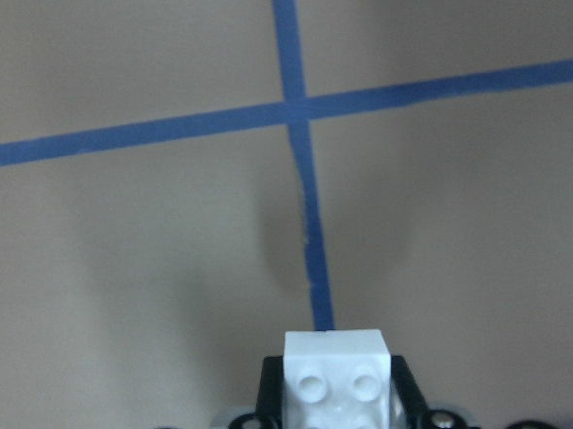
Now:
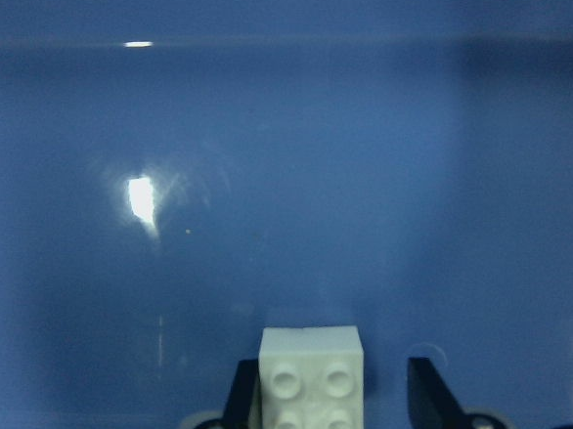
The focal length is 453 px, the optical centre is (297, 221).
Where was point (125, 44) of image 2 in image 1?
out of view
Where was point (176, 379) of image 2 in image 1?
out of view
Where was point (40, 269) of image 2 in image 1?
out of view
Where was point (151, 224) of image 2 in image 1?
out of view
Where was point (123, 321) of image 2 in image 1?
out of view
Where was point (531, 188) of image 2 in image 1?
out of view
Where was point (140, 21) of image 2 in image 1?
out of view
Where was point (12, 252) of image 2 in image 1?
out of view
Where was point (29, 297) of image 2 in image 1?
out of view
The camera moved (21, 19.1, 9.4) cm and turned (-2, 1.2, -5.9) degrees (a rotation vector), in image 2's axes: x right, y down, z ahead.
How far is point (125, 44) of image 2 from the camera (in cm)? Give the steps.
Match in image 1: out of view, so can't triangulate
Depth by eye ≈ 14.0 cm
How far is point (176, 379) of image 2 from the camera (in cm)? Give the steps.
Match in image 1: out of view, so can't triangulate
Depth by eye ≈ 16.2 cm
